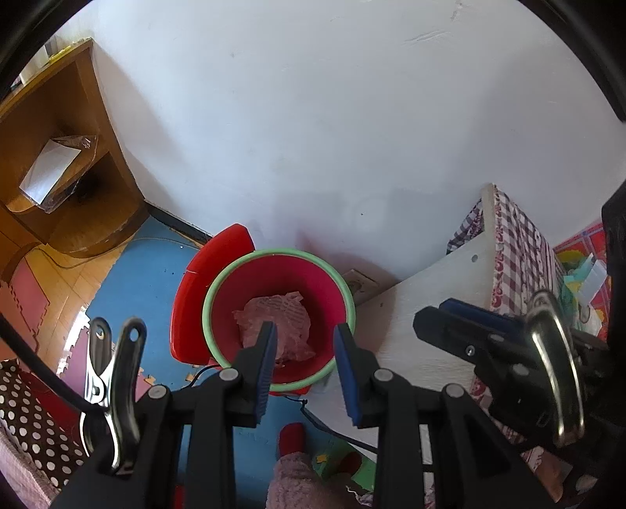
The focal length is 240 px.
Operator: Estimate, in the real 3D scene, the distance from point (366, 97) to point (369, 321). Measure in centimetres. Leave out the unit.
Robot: 48.0
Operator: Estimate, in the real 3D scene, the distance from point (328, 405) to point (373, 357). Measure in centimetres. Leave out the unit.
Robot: 50.7
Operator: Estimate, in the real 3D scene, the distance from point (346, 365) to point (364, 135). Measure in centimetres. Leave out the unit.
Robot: 29.3
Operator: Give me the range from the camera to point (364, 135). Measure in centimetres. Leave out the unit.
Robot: 27.8
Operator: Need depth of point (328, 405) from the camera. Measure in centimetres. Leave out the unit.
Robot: 50.5
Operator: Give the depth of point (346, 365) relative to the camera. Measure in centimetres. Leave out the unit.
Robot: 9.0
